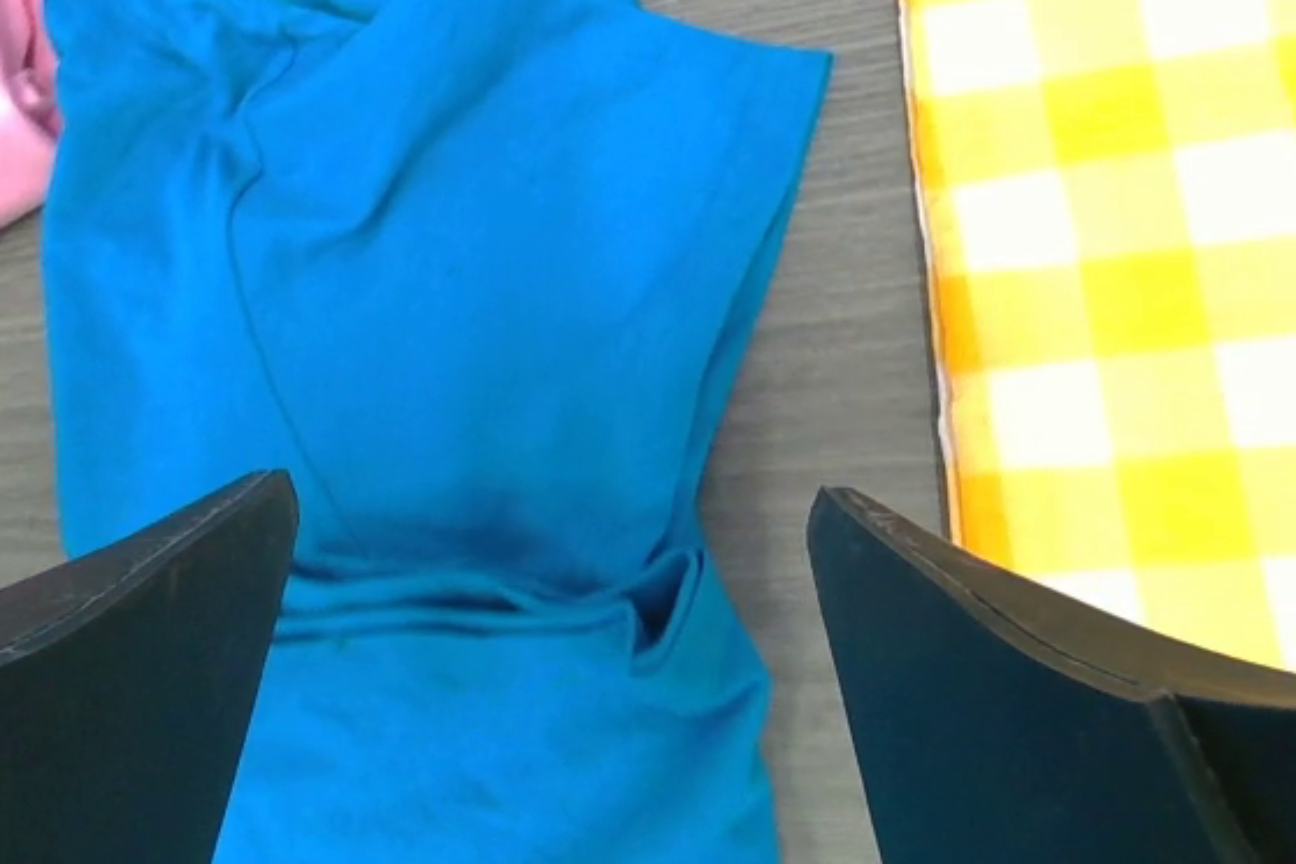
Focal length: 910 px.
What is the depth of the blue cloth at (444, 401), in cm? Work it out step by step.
Actual size: about 19.8 cm
Opposite edges: (56, 401), (723, 401)
Size in the image = 723 - 56 = 667 px
Distance = focal length * actual size / size in the image = 910 * 19.8 / 667 = 27.0 cm
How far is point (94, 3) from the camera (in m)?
0.273
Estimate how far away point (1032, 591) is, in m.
0.098
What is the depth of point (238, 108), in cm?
27.7
